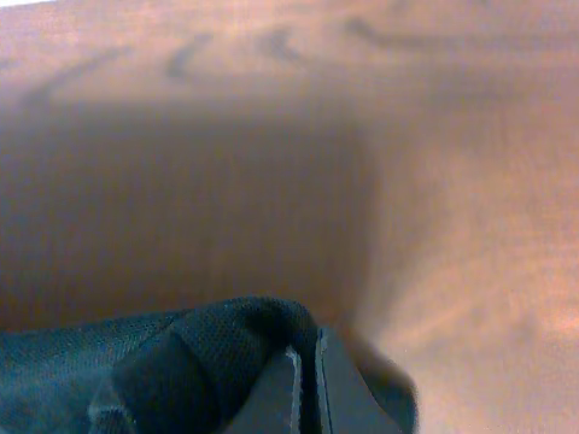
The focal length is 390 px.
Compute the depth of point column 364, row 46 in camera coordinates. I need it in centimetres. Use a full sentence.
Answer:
Looking through the camera, point column 364, row 46 is about 33.9 cm away.
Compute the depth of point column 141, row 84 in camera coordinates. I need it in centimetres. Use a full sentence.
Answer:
Looking through the camera, point column 141, row 84 is about 35.9 cm away.
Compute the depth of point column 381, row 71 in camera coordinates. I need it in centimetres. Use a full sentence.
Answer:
Looking through the camera, point column 381, row 71 is about 33.4 cm away.
